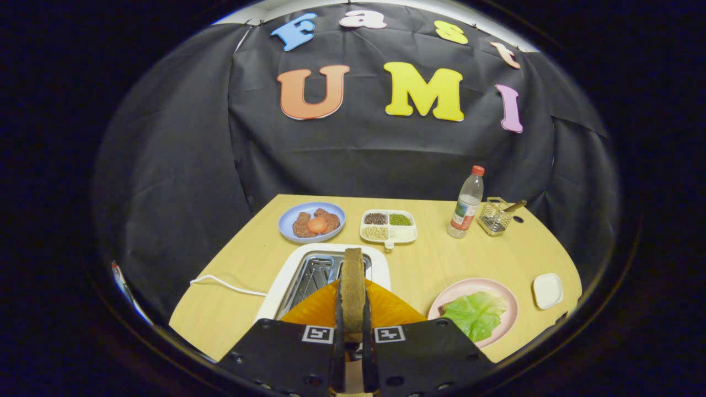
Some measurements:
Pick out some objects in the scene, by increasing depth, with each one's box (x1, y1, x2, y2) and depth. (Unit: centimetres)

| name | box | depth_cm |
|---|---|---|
| plastic bottle | [447, 165, 484, 238] | 39.7 |
| metal wire basket | [478, 197, 515, 236] | 44.2 |
| white divided tray | [360, 210, 418, 249] | 46.8 |
| brown meat patty | [292, 212, 316, 238] | 47.6 |
| tomato slice | [307, 217, 328, 234] | 48.4 |
| blue plate | [279, 202, 346, 244] | 50.8 |
| brown meat patty | [314, 208, 340, 234] | 51.8 |
| yellow letter M | [384, 62, 464, 121] | 54.1 |

